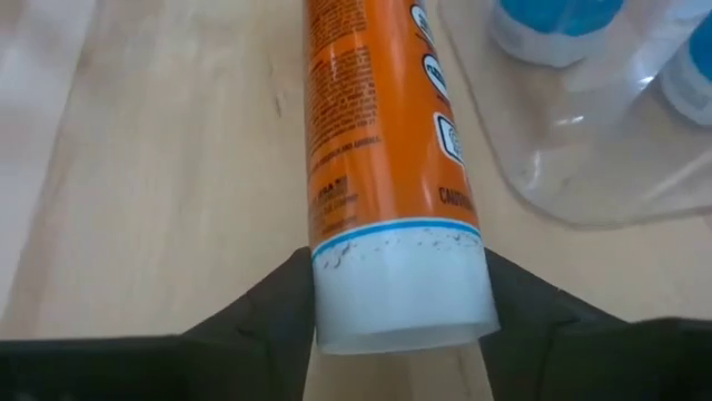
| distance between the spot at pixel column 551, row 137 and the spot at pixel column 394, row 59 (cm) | 8.0 |
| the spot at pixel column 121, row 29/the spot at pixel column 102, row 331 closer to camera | spot at pixel column 102, row 331 |
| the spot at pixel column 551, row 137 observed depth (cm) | 13.8 |
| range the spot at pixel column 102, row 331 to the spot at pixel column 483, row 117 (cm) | 16.2 |
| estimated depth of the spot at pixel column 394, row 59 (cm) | 9.5 |
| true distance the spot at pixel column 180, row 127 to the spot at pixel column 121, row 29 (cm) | 8.5 |
